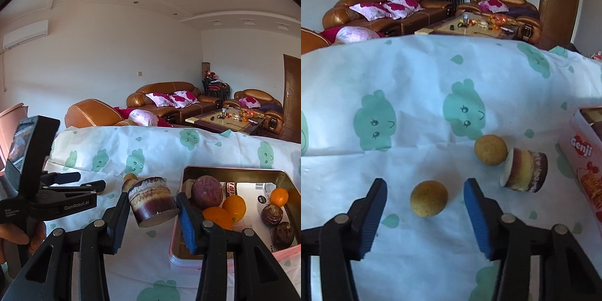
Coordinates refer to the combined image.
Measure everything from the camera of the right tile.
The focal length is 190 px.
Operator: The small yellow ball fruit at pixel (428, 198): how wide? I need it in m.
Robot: About 0.027 meters
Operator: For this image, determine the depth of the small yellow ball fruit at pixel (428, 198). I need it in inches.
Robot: About 4.7 inches
